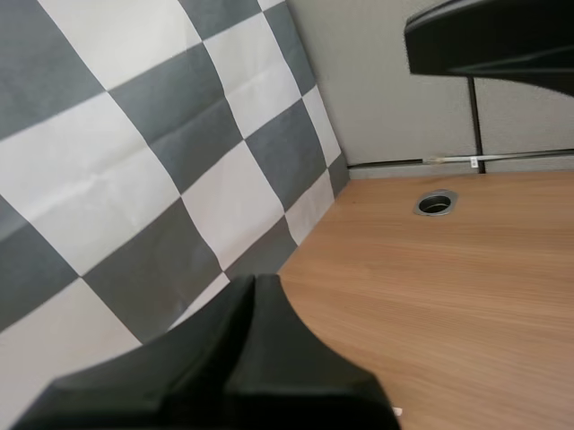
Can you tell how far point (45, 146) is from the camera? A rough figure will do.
It's about 363 millimetres away.
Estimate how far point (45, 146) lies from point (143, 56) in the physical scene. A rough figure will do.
Straight line: 167 millimetres.
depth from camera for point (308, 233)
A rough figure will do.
Looks like 713 millimetres.
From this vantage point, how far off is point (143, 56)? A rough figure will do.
Somewhere near 441 millimetres.
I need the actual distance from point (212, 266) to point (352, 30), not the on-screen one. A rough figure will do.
It comes to 484 millimetres.
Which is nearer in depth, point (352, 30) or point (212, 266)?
Point (212, 266) is closer.
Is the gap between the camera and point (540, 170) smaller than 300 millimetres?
No.
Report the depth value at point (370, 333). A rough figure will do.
Depth: 463 millimetres.
